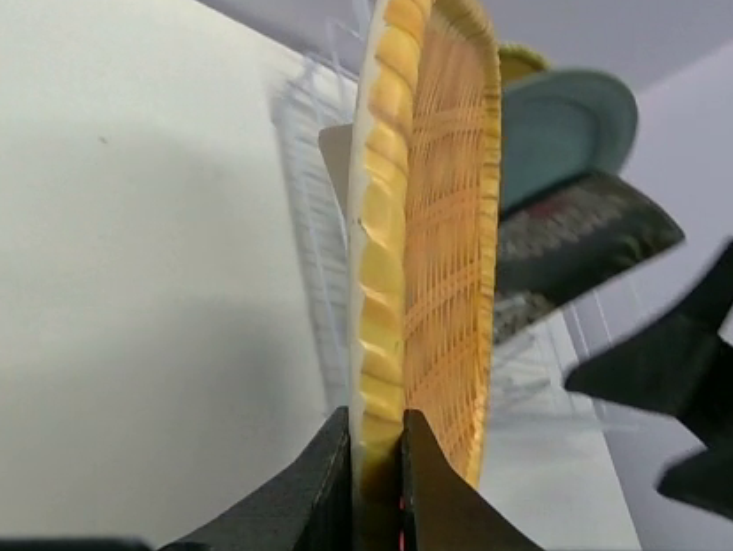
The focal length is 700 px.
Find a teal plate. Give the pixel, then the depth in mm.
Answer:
(574, 126), 513 mm

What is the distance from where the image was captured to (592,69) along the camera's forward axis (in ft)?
1.505

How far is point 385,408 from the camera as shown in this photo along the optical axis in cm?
11.9

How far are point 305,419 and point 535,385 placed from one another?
13.97 inches

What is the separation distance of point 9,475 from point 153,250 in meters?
0.148

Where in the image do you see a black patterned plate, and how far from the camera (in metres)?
(595, 231), 0.473 metres

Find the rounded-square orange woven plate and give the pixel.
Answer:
(418, 229)

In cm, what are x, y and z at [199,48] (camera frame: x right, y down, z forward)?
(-11.6, -15.7, 50.4)

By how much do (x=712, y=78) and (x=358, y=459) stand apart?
0.835 m

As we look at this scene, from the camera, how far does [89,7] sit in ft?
1.433

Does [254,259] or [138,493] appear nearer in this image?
[138,493]

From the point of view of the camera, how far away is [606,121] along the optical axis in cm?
50.9

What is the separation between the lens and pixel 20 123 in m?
0.364

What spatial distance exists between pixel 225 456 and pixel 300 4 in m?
0.370

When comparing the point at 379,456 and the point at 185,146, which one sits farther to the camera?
the point at 185,146

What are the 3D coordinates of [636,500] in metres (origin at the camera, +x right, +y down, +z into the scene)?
(0.328, 0.272, 0.801)

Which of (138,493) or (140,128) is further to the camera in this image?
(140,128)

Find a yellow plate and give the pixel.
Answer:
(519, 66)

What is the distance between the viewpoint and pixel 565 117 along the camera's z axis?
49.9 centimetres

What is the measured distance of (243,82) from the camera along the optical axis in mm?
529

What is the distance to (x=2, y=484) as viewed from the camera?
0.282 metres
